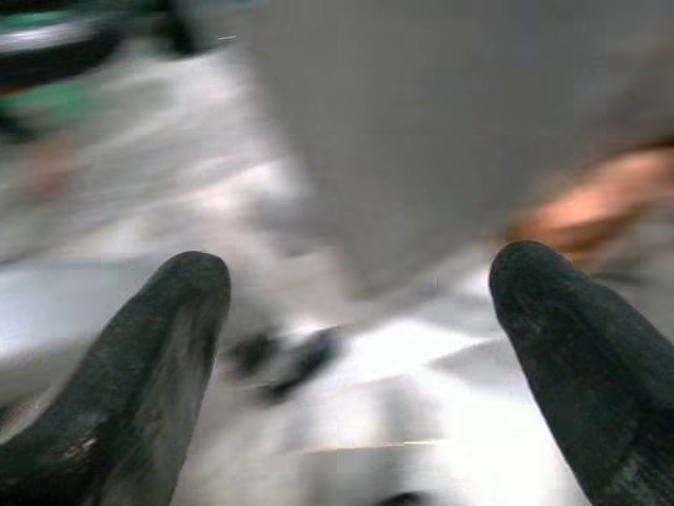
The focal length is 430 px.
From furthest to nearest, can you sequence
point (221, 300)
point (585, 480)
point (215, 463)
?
point (215, 463) → point (221, 300) → point (585, 480)

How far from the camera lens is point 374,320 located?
34.36 inches

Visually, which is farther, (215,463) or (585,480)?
(215,463)

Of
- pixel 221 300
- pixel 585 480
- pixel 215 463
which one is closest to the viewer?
pixel 585 480

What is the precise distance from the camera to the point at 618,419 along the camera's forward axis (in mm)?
62

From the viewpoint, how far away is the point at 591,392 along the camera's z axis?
2.71 inches

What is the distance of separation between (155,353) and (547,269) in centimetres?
7.4

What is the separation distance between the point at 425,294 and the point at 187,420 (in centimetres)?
82.6

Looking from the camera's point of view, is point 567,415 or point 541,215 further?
point 541,215

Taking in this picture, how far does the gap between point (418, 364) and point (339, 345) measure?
0.16 m

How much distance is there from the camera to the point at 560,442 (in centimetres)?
7.8

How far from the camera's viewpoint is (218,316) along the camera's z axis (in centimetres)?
9.1

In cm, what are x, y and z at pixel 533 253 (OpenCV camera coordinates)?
(4.3, 0.1, 9.2)

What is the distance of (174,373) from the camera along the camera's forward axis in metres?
0.07

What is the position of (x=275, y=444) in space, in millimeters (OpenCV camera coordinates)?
(-116, 369, 807)

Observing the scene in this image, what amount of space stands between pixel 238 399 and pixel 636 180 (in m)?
0.93

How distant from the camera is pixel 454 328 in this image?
2.712ft

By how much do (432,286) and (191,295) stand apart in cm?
83.4

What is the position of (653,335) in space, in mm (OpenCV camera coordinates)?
(49, 13, 65)

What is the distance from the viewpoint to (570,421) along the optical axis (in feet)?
0.25

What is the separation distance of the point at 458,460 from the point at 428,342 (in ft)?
0.70

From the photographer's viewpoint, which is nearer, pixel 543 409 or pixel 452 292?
pixel 543 409

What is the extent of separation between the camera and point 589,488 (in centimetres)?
6.8
